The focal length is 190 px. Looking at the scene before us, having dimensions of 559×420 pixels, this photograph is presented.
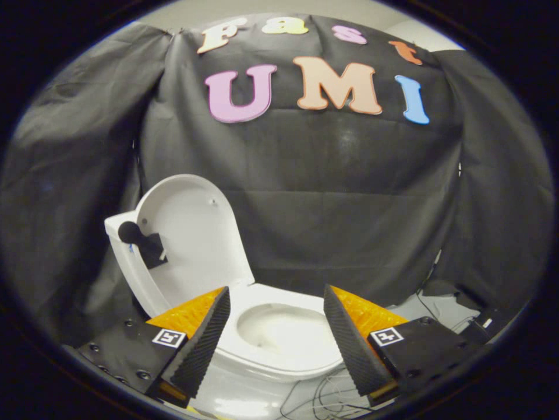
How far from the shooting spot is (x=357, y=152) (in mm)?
680

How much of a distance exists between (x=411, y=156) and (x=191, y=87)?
40.43 inches

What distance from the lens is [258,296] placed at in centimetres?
50.1

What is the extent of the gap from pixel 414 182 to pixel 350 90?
0.539m

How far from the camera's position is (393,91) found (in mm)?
554

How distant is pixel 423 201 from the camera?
2.387 ft

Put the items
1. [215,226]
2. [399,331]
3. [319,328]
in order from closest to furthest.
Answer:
1. [399,331]
2. [319,328]
3. [215,226]

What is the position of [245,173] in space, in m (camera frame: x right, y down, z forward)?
(-0.133, -0.164, 0.728)

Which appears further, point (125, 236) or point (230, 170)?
point (230, 170)

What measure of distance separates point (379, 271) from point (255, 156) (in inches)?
31.89

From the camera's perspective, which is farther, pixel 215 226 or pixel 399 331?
pixel 215 226

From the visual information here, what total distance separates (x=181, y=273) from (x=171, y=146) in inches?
23.51

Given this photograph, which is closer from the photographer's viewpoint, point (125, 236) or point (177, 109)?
point (125, 236)

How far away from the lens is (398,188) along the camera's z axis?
0.725 m

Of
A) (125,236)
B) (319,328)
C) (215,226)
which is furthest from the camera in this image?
(215,226)

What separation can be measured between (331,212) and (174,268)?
0.610 m

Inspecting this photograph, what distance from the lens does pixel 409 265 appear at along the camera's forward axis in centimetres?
76.3

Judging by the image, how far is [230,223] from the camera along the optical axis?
0.557 metres

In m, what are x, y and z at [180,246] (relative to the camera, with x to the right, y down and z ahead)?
(-0.249, 0.103, 0.428)

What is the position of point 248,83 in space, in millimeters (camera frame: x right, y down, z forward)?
(-124, -578, 594)

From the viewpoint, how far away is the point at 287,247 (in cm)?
78.7

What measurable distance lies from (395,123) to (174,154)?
93.3 centimetres

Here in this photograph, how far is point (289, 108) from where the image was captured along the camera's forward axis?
629 mm
